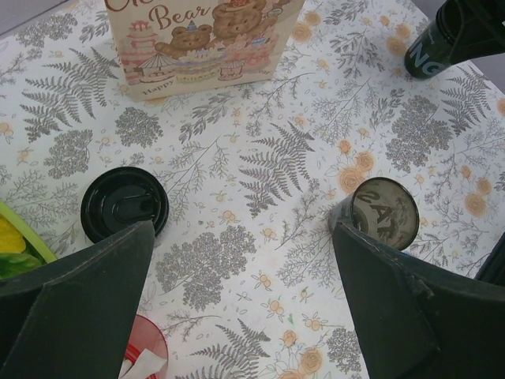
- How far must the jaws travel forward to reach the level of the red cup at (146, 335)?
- ~1.7 centimetres.
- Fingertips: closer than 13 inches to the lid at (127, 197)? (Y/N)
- Y.
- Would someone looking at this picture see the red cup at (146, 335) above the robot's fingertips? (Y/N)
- N.
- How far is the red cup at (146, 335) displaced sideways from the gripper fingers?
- Left 11.4 centimetres.
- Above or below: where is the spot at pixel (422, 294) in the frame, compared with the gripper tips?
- Below.
